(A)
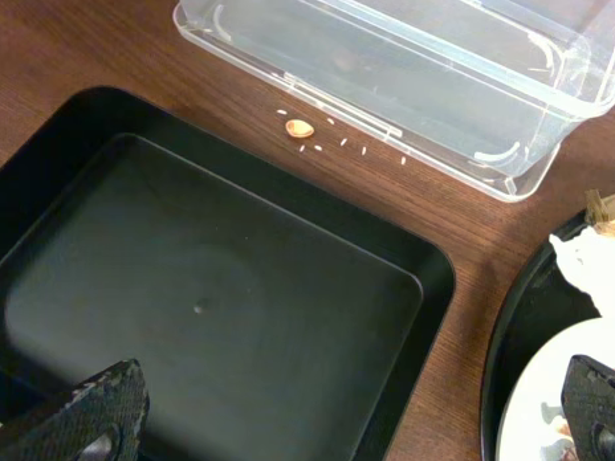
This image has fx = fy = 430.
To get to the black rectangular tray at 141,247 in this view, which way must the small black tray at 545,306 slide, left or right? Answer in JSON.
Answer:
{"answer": "left"}
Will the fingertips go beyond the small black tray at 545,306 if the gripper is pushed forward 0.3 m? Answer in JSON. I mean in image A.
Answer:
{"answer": true}
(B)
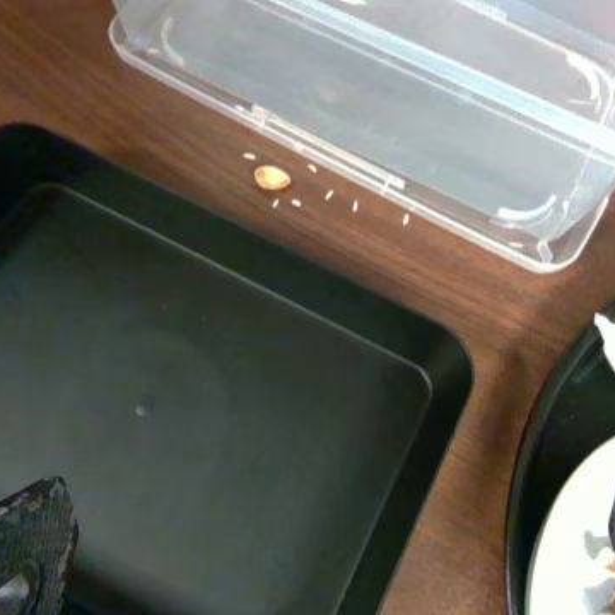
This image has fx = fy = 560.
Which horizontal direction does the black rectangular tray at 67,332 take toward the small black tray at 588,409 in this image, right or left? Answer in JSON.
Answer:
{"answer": "right"}
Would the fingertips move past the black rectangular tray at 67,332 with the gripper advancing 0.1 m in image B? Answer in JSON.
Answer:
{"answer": false}
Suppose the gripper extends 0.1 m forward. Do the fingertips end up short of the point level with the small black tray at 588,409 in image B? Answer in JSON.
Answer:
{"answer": true}
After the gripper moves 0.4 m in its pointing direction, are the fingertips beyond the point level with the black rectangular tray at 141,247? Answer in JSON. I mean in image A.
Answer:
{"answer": true}
